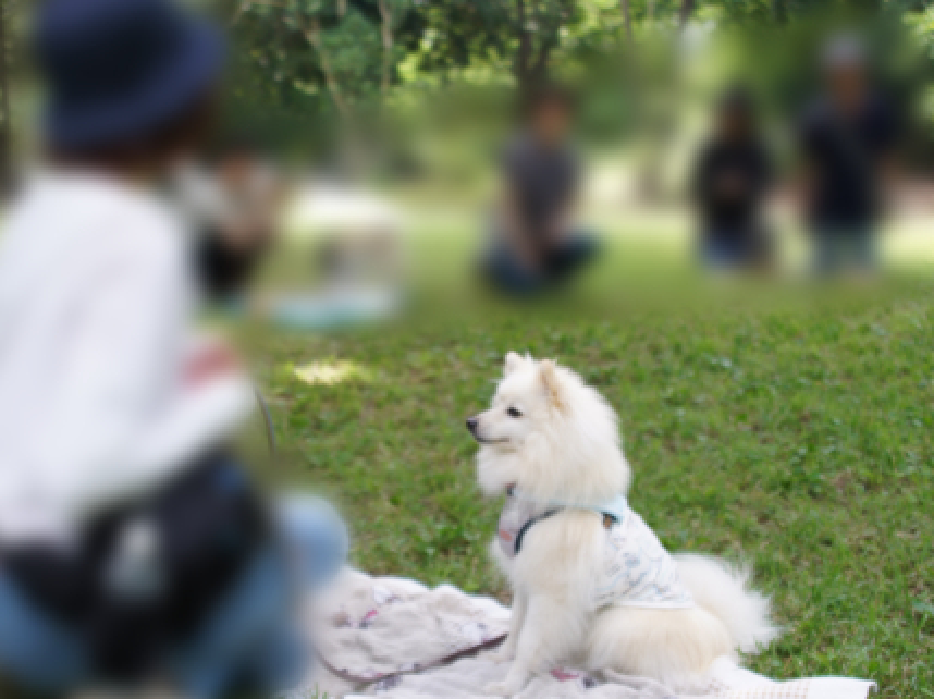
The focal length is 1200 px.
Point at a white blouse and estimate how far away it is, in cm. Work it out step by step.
Location: (79, 362)
Endpoints: (53, 536), (109, 184)
Span in pixels = sqrt((109 - 53)^2 + (536 - 184)^2) = 356 px
Physical span ≈ 38.2 cm
Depth = focal length * physical span / span in pixels = 1200 * 38.2 / 356 = 128.8 cm
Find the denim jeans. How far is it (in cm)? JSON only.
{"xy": [216, 645], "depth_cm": 151.0}
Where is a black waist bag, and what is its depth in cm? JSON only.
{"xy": [131, 567], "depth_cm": 137.8}
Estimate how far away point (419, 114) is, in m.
2.166
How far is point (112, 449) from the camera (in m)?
1.291
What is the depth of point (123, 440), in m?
1.295
